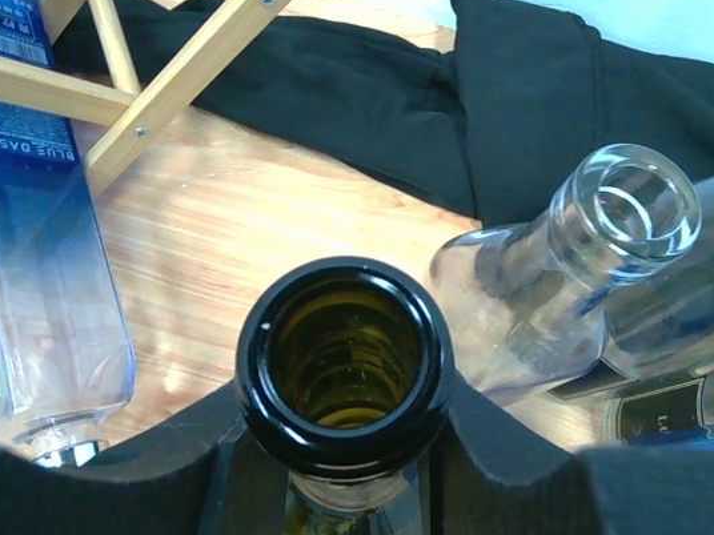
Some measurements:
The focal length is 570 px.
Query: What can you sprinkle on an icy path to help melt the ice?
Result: Salt
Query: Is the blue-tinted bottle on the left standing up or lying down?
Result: Lying down
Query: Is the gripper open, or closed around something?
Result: Closed around a bottle
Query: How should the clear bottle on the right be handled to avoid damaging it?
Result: Grip it gently and avoid knocks
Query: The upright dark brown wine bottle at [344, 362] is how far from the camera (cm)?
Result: around 12.3 cm
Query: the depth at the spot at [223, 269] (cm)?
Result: around 37.7 cm
